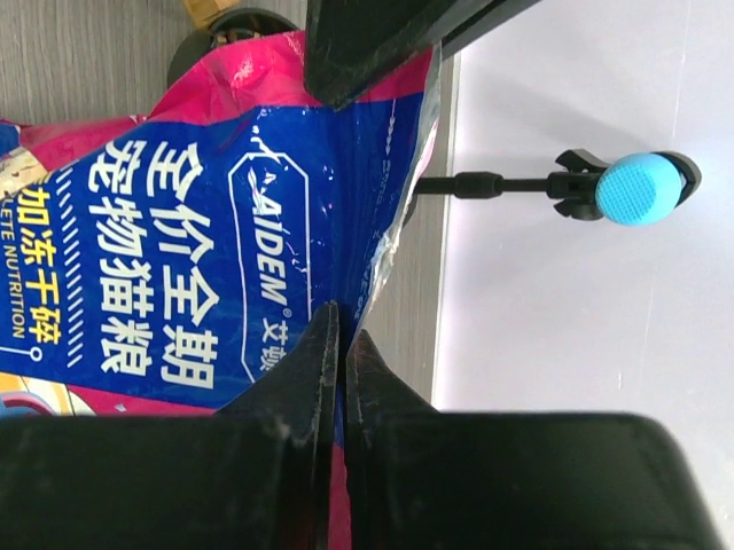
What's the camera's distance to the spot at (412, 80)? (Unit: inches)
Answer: 4.4
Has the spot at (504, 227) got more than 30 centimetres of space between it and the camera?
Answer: yes
